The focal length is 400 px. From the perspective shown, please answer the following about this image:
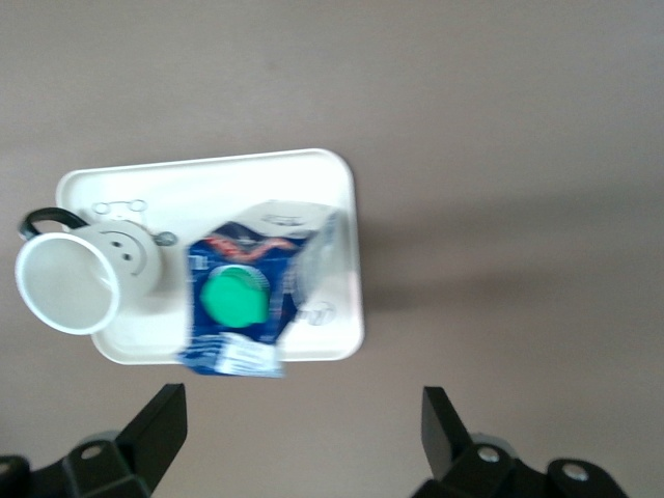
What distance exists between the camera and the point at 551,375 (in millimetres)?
417

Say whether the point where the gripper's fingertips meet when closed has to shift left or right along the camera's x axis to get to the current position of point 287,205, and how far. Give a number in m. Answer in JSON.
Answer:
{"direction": "left", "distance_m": 0.035}

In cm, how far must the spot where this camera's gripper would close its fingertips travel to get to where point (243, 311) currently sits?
7.1

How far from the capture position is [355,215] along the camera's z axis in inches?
15.74

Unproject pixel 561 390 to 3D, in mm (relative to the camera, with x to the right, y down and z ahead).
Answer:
(239, 148, 419)

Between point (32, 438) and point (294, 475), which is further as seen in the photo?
point (32, 438)

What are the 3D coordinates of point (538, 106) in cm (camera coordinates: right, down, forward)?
(18.3, -13.0, 35.8)

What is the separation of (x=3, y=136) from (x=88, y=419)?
1.131 feet

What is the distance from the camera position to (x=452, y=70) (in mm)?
359

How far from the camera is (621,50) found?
1.115 ft

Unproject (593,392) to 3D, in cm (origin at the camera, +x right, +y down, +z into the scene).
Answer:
(27.1, 14.9, 41.6)

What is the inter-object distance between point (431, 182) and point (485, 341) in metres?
0.176

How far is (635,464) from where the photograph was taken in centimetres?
42.9

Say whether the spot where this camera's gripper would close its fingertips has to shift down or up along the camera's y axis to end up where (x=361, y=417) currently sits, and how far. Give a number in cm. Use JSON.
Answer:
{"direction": "down", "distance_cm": 13.0}

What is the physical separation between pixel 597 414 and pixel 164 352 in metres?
0.479

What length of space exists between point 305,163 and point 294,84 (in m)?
0.074

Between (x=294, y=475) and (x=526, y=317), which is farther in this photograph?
(x=294, y=475)

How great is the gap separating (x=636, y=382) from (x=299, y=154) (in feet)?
1.354

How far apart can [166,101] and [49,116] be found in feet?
0.427

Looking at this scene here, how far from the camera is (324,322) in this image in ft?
1.398

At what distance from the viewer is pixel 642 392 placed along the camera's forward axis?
16.12 inches

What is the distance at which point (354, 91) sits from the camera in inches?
14.65

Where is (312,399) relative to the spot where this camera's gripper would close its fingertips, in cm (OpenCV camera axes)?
(-1.4, 11.0, 29.3)

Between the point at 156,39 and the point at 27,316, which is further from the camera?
the point at 27,316

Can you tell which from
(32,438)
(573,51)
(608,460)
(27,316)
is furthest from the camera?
(32,438)

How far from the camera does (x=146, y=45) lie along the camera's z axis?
383 mm

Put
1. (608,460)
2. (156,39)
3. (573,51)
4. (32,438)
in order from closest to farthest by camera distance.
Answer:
1. (573,51)
2. (156,39)
3. (608,460)
4. (32,438)
